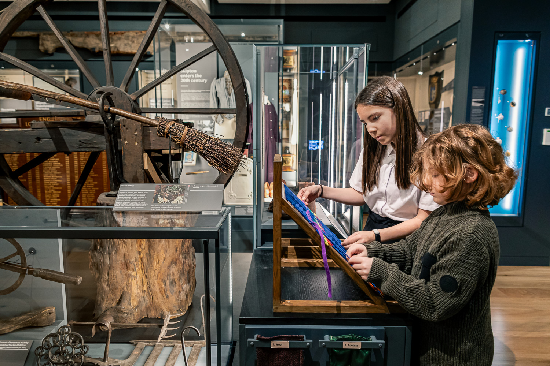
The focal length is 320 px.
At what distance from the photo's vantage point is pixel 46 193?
3654 millimetres

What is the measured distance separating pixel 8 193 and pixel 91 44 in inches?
109

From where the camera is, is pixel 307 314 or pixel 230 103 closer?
pixel 307 314

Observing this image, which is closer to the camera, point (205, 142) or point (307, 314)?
point (307, 314)

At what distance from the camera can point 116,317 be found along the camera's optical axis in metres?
1.40

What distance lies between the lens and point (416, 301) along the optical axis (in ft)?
2.77

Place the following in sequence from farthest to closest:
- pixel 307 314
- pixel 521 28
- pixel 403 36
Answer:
pixel 403 36 > pixel 521 28 > pixel 307 314

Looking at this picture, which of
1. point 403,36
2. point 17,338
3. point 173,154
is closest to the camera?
point 17,338

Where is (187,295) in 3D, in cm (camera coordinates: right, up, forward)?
(-36, -47, 130)

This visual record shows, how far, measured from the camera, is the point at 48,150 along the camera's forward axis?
65.5 inches

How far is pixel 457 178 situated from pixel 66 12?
4.65 m

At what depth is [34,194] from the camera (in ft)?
11.9

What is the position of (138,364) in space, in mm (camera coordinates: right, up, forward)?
(-525, -698, 1211)

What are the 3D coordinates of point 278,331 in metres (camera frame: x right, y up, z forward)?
(0.01, -0.45, 0.94)

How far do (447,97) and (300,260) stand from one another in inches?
107

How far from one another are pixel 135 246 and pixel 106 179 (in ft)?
8.74

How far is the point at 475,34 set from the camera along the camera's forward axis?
9.38 ft

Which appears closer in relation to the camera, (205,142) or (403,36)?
(205,142)

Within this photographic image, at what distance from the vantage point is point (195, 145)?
136cm

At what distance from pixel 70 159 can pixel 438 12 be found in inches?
166

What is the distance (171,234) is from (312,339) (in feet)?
1.72

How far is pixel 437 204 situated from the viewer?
1249 millimetres

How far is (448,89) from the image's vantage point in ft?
10.2
